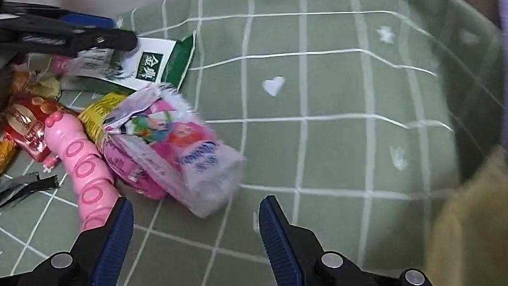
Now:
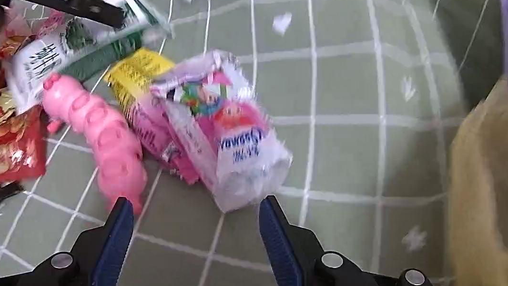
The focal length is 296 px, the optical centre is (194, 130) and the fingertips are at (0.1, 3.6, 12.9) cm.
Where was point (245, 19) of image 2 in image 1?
[236, 76]
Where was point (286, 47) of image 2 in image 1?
[276, 110]
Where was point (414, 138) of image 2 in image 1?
[400, 209]
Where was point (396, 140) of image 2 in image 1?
[381, 213]
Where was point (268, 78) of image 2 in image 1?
[257, 140]
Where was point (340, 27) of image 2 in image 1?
[333, 89]
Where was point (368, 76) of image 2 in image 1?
[358, 144]
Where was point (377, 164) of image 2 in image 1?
[359, 240]
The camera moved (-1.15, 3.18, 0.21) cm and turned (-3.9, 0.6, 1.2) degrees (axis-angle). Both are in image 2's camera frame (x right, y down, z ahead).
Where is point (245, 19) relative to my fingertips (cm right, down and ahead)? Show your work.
Same point in image 1: (236, 76)
Lens distortion: too large to triangulate
Depth by eye: about 22.6 cm
Right of the camera: about 4.1 cm
Down from the camera: about -9.1 cm
From the fingertips = (right, down, depth) - fingertips = (4.1, -9.1, 22.6) - (0.1, 3.6, 12.9) = (4.0, -12.7, 9.7) cm
Between the fingers? no
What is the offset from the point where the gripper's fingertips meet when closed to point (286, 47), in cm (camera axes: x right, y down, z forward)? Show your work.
Same point in image 1: (276, 110)
Lens distortion: too large to triangulate
Depth by eye: about 20.4 cm
Right of the camera: about 6.7 cm
Down from the camera: about -6.1 cm
From the fingertips = (right, down, depth) - fingertips = (6.7, -6.1, 20.4) - (0.1, 3.6, 12.9) = (6.6, -9.7, 7.5) cm
Between the fingers? no
